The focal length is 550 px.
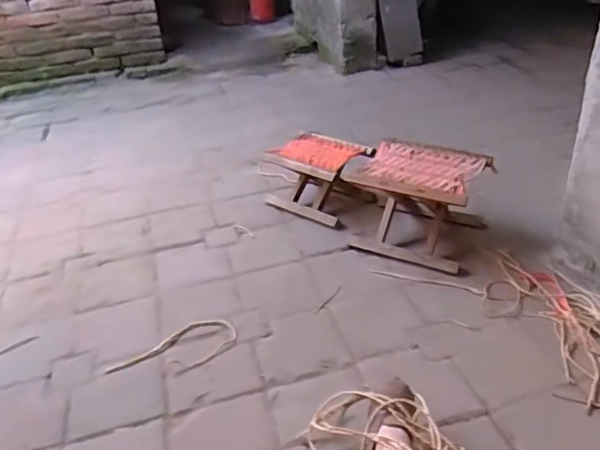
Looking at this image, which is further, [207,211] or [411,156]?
[207,211]

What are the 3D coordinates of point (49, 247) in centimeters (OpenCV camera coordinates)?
(-78.8, 7.1, 174.6)

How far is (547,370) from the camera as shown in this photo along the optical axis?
1188 mm

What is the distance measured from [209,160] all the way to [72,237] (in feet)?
2.062

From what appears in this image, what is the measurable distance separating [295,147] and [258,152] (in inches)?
18.78

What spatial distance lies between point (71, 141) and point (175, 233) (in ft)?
3.352

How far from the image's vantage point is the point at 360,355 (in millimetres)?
1239

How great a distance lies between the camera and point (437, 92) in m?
2.498

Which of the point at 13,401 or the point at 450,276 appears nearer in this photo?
the point at 13,401

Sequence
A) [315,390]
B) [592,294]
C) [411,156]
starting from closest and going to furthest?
[315,390]
[592,294]
[411,156]

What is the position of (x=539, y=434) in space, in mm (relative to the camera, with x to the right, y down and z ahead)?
(469, 411, 1073)

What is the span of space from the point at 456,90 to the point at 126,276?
1739mm

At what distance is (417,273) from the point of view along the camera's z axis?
1498mm

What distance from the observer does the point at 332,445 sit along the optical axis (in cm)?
103.0

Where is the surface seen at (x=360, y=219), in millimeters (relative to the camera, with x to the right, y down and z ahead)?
(193, -18, 1755)

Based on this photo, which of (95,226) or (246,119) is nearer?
(95,226)

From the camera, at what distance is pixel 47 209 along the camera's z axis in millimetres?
1934

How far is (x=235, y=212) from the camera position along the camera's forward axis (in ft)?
6.059

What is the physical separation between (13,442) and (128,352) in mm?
296

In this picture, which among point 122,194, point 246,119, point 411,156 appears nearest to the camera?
point 411,156

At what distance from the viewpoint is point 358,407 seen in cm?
108.8

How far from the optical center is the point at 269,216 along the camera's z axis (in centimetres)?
181.2

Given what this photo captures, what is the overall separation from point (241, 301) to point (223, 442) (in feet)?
1.362
